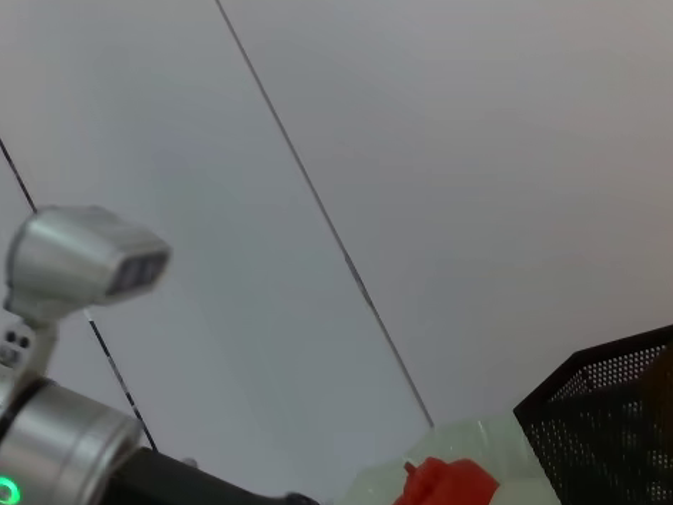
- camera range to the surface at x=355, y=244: 73.9cm
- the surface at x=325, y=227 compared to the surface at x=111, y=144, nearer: the surface at x=325, y=227
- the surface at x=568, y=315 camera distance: 63.8cm
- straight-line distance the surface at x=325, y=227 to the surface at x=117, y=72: 27.8cm
